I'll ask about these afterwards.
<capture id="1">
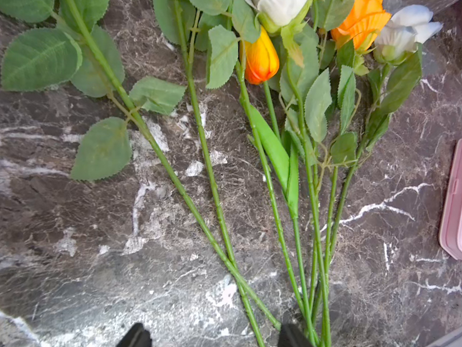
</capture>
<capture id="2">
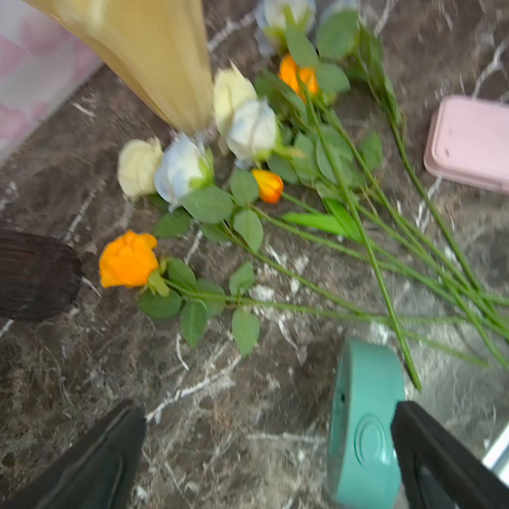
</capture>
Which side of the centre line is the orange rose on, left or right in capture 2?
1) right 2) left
2
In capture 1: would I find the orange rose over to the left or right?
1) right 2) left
1
